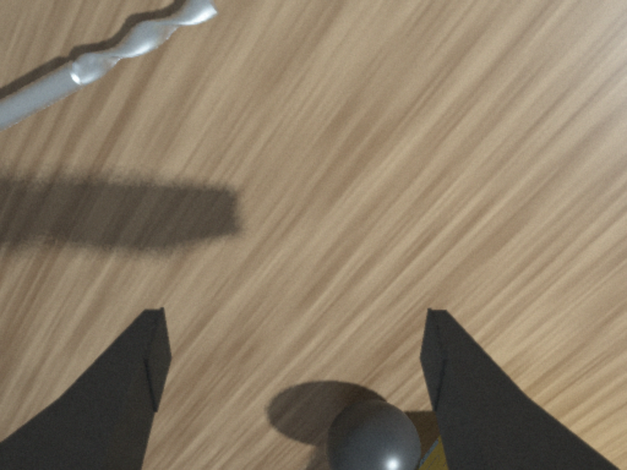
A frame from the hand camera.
does point <312, 405> exceed 53 centimetres in distance from the camera
Nope.
which one closer to camera, point <534, 32> or point <359, 427>?
Point <534, 32>.
Give the depth of point <221, 361> relative to the camera. Use centimeters.
24.8 centimetres.
the depth at the ball located at <372, 438> (centimeters)?
21.9 centimetres.
Find the depth of point <500, 299>. Use centimeters.
21.8 centimetres.
Looking at this photo, what's the depth of point <397, 431> (centimeters)?
22.2 centimetres.
